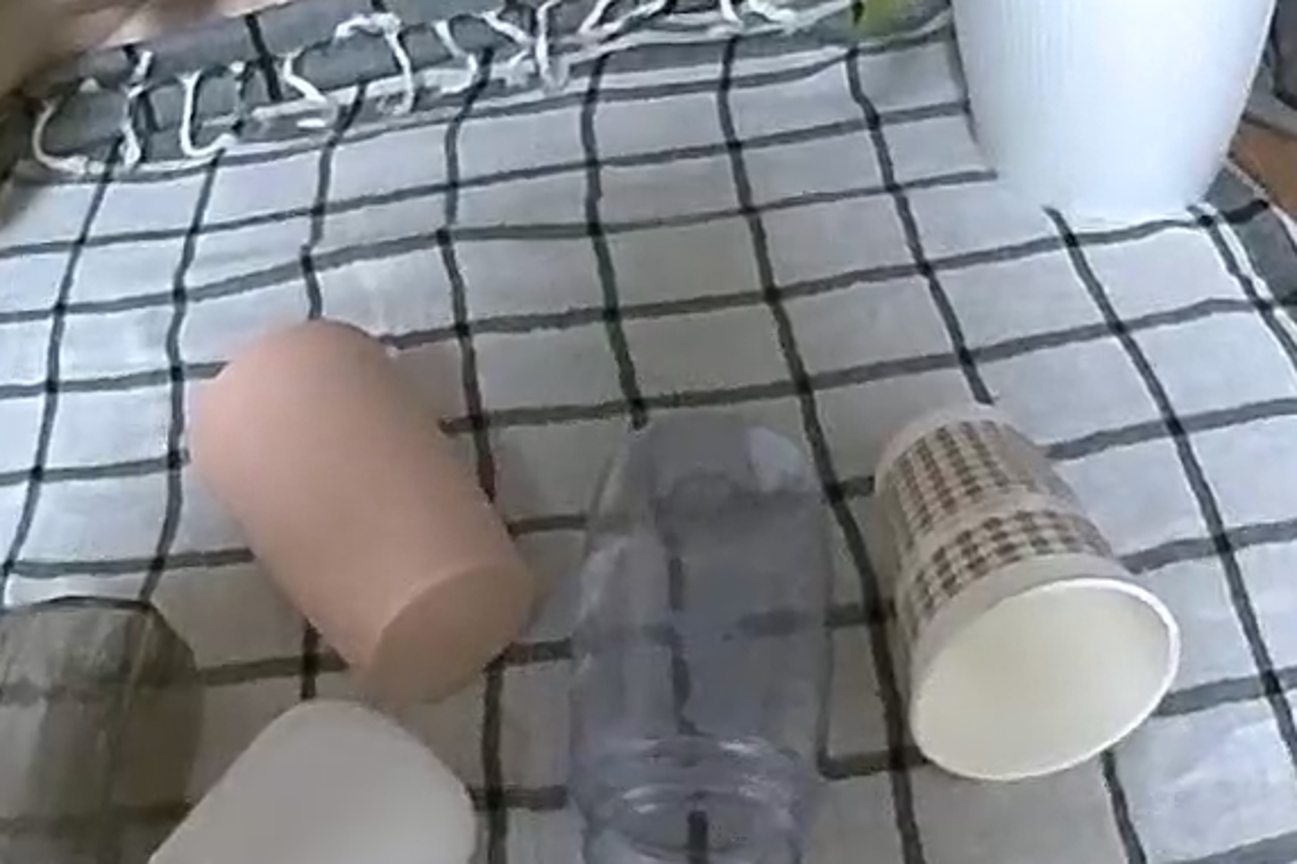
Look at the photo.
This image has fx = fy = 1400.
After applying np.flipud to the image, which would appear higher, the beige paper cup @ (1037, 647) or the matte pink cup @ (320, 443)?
the beige paper cup

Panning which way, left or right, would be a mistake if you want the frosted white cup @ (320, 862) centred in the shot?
right

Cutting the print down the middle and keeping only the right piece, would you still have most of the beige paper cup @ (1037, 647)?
yes

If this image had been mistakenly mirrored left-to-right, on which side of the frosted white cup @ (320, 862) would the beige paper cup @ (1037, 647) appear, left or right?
left

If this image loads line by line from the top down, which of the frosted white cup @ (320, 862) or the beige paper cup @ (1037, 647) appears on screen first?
the beige paper cup

